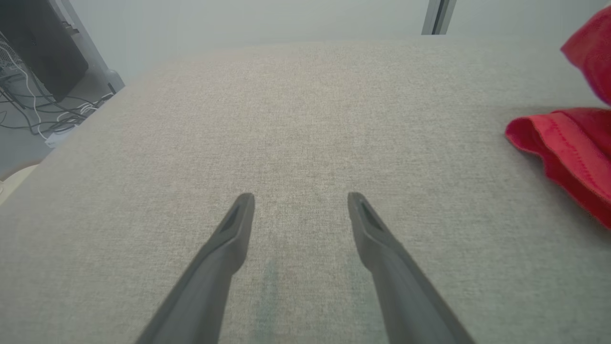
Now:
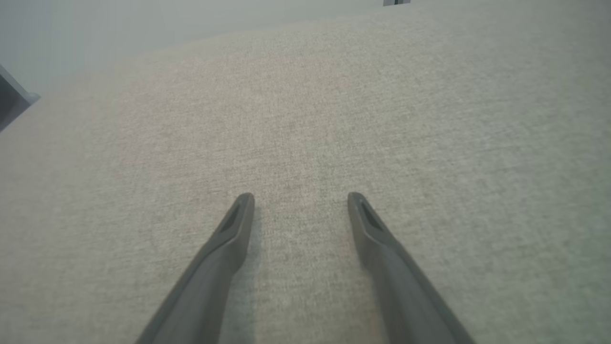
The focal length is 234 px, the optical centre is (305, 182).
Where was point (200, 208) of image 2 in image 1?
[291, 143]
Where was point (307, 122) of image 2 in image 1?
[358, 105]
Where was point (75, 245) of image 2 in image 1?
[214, 153]
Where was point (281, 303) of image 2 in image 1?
[339, 188]
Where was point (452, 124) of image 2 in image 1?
[451, 116]
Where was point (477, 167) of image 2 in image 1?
[460, 140]
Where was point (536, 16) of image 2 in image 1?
[538, 55]
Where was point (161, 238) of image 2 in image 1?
[269, 155]
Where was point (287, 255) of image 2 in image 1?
[343, 168]
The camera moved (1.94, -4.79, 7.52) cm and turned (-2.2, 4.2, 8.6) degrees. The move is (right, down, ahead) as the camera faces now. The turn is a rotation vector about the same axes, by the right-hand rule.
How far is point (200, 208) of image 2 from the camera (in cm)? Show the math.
Match in image 1: (291, 143)
Lens distortion: small
With the camera's turn undone = (291, 143) rotated by (2.2, -4.2, -8.6) degrees = (267, 137)
Parallax in y = 137 - 208 = -71 px
Pixels from centre = 137 - 182 = -45 px
Depth = (focal length * move down - pixels from centre * move ahead) / parallax = (234 * (-4.79) - (-45) * 7.52) / (-71) = (-1120.86 - (-338.4)) / (-71) = -782.46 / (-71) = 11.0 cm
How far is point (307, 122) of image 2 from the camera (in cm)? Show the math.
Match in image 1: (358, 105)
Lens distortion: small
With the camera's turn undone = (358, 105) rotated by (2.2, -4.2, -8.6) degrees = (328, 90)
Parallax in y = 90 - 122 = -32 px
Pixels from centre = 90 - 182 = -92 px
Depth = (focal length * move down - pixels from centre * move ahead) / parallax = (234 * (-4.79) - (-92) * 7.52) / (-32) = (-1120.86 - (-691.84)) / (-32) = -429.02 / (-32) = 13.4 cm
